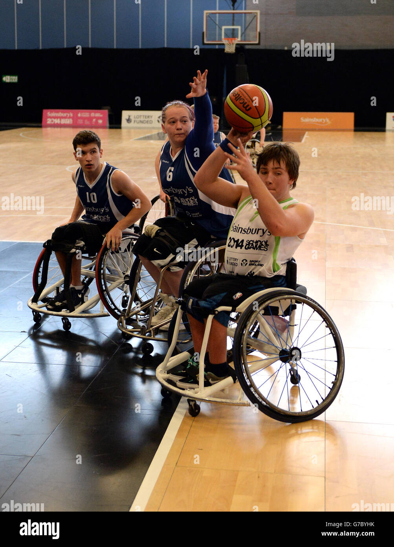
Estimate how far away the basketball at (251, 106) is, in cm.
264.1
